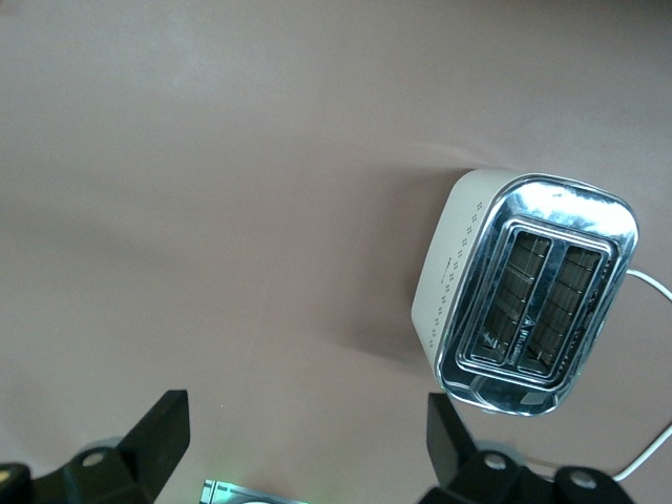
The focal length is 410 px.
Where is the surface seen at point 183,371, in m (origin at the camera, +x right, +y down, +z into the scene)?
(-0.235, 0.178, 0.611)

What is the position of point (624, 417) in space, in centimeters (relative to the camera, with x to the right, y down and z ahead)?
(44.3, 25.4, 62.4)

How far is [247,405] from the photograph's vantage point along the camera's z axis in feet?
2.049

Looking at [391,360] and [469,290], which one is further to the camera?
[391,360]

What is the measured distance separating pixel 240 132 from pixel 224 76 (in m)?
0.073

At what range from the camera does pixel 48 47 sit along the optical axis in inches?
20.16

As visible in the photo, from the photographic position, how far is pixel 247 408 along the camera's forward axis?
0.626 meters

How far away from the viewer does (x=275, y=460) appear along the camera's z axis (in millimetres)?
647

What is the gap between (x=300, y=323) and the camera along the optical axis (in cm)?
59.4

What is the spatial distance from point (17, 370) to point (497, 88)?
0.801 meters

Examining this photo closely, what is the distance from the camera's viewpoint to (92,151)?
54.0cm

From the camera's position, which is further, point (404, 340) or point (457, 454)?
point (404, 340)

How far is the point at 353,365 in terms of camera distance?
0.609 m

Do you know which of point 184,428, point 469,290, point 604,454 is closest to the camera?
point 184,428

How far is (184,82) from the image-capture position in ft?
1.707

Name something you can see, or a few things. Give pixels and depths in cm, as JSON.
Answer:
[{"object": "toaster", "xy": [533, 294], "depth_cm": 40.3}]

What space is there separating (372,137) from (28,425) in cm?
68.9

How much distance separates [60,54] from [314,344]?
51.1 cm
